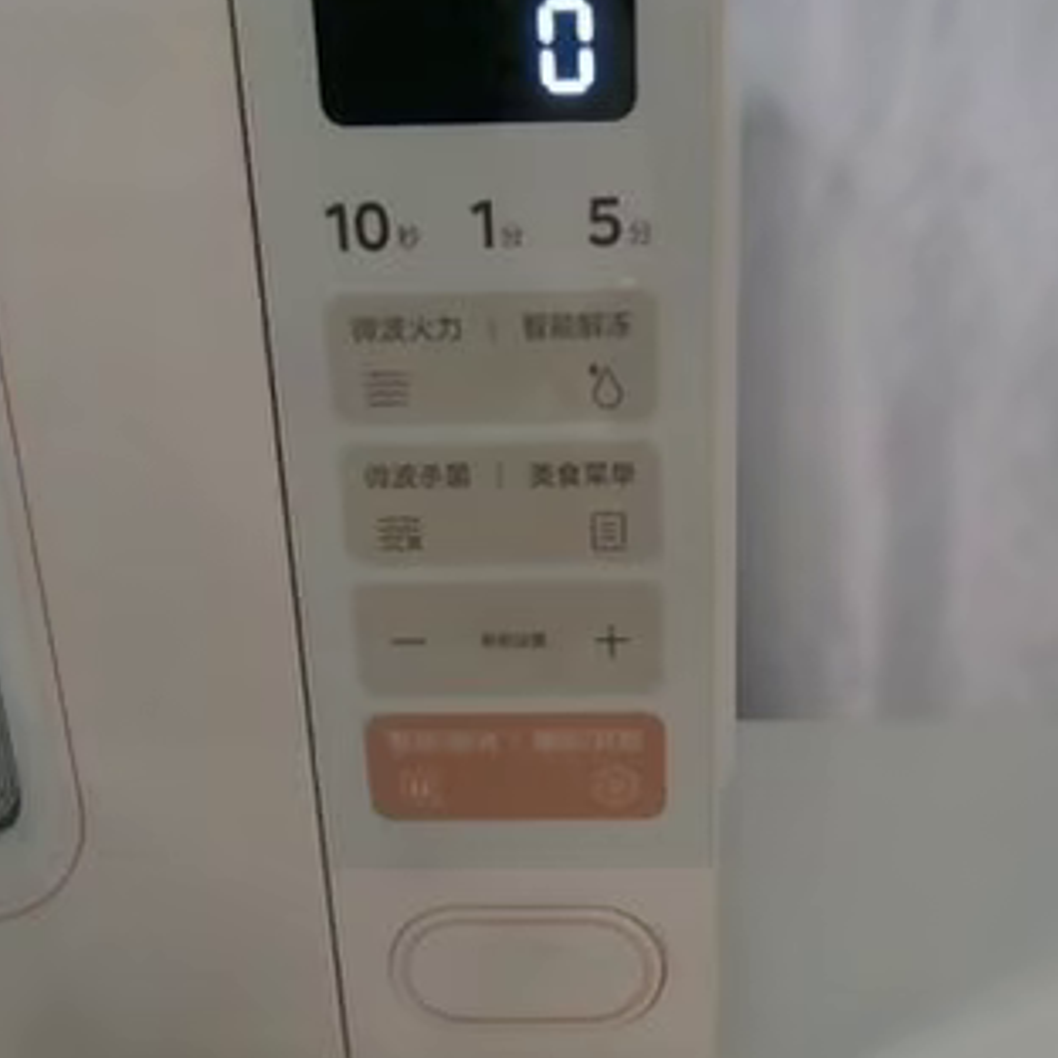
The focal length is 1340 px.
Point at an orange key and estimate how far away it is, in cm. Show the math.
Location: (517, 771)
Opposite edges: (367, 766), (666, 766)
Size in pixels = 666 - 367 = 299 px
Actual size ~ 5.9 cm
Distance = focal length * actual size / size in pixels = 1340 * 5.9 / 299 = 26.4 cm
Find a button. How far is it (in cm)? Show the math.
Location: (530, 971)
Opposite edges: (391, 968), (662, 968)
Size in pixels = 662 - 391 = 271 px
Actual size ~ 5.7 cm
Distance = focal length * actual size / size in pixels = 1340 * 5.7 / 271 = 28.2 cm
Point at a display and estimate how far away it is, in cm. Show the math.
Location: (476, 38)
Opposite edges: (317, 47), (636, 40)
Size in pixels = sqrt((636 - 317)**2 + (47 - 40)**2) = 319 px
Actual size ~ 5.2 cm
Distance = focal length * actual size / size in pixels = 1340 * 5.2 / 319 = 21.8 cm
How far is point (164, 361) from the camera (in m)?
0.238
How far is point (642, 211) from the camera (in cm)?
22.6
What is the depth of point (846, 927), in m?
0.371
